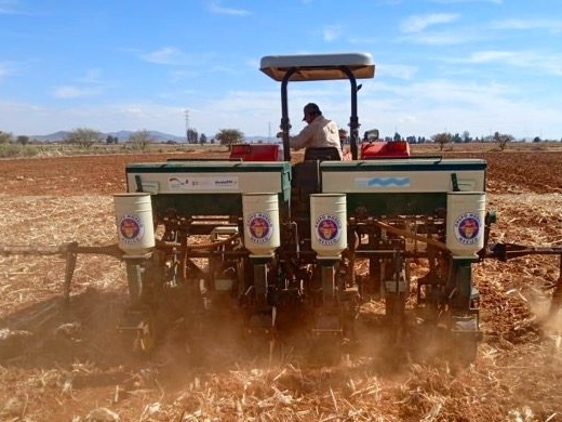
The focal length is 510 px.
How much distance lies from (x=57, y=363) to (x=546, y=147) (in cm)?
8225

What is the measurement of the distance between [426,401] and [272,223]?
75.0 inches

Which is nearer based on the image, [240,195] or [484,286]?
[240,195]

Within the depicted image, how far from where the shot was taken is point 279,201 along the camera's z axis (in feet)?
15.8

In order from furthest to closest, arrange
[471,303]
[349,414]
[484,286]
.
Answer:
[484,286] > [471,303] > [349,414]

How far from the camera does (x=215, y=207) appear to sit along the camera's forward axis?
4954mm

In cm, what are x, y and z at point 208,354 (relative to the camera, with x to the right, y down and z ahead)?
(-68, 134, 480)

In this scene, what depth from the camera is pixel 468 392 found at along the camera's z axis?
3961mm

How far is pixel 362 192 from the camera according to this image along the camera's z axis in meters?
4.70

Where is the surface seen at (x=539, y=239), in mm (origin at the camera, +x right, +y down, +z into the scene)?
(4938, 546, 9392)

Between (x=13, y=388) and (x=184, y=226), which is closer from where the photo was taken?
(x=13, y=388)

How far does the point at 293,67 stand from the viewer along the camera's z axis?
5.46m

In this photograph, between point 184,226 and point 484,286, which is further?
point 484,286

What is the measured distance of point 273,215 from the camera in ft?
14.7

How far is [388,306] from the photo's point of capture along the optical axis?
4964mm

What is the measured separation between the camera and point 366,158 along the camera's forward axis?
235 inches

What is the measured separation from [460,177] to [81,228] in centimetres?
919

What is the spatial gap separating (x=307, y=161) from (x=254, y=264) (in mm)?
1249

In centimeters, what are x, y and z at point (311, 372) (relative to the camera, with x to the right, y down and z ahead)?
(27, 139, 435)

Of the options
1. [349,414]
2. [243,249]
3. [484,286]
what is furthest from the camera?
[484,286]

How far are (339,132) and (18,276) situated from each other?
516 cm

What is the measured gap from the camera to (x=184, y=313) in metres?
5.29

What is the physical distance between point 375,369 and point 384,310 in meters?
1.67
